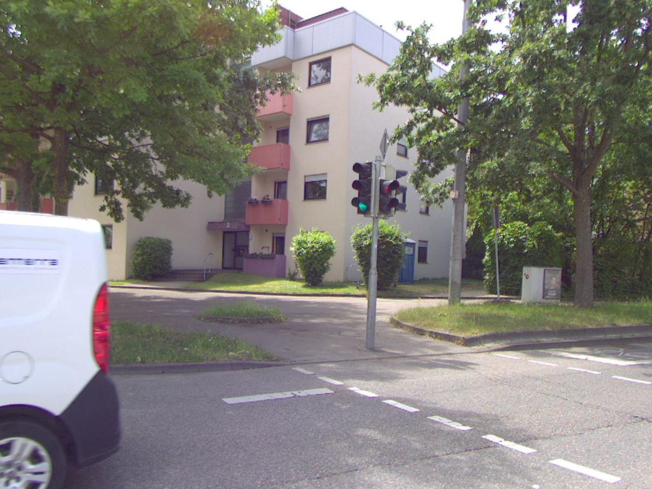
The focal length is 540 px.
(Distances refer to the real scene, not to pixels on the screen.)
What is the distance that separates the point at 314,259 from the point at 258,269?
5471 millimetres

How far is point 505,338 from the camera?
1087 cm

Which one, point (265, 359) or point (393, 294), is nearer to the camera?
point (265, 359)

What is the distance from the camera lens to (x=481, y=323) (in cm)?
1131

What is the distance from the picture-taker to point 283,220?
89.7 ft

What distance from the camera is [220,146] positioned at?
353 inches

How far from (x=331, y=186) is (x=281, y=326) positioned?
1491 cm

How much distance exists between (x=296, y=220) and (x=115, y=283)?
78.2 ft

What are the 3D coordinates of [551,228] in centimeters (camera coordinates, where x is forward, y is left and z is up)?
(2412, -953, 63)

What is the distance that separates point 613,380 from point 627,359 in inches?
79.8

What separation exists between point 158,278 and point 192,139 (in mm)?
5682

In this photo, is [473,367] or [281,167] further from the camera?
[281,167]

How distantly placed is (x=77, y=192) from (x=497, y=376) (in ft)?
87.0

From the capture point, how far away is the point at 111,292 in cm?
323

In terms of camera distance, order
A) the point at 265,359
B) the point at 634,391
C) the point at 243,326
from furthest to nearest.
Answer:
1. the point at 243,326
2. the point at 265,359
3. the point at 634,391

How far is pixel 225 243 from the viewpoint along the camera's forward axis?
3015 cm

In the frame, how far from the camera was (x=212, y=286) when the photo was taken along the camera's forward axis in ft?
12.1

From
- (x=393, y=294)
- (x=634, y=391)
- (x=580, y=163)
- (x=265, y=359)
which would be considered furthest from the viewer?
(x=393, y=294)

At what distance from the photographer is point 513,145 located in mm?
12255

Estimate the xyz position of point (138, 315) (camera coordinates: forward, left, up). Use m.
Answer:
(3.30, 1.19, -0.43)

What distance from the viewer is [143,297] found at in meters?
3.34

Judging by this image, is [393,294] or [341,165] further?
[341,165]

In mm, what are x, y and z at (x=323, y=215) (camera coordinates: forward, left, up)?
(26073, 168, 1315)
